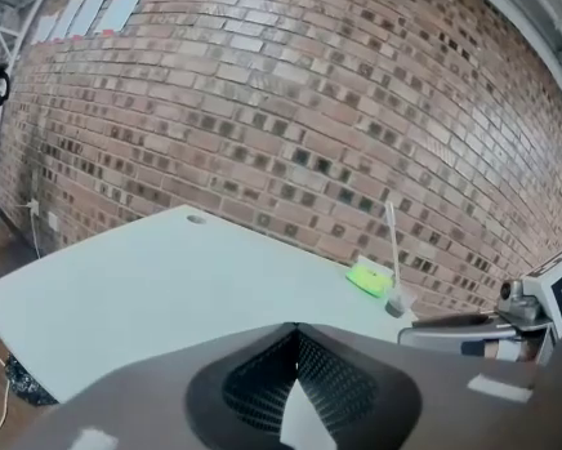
Q: How far is it from pixel (x=161, y=204) over to pixel (x=230, y=178) in centimetres? Leave out the unit.
A: 28.5
Q: Find the distance between pixel (x=397, y=165) and the camera. (in centimetres) Leave out the unit.
A: 58.3
Q: Estimate the true distance between pixel (x=242, y=151) and pixel (x=418, y=148). (in centimetres) Leave out the unit.
A: 60.2
Q: Depth to pixel (x=418, y=148), please. (in centimetres) Leave out the unit.
A: 56.3
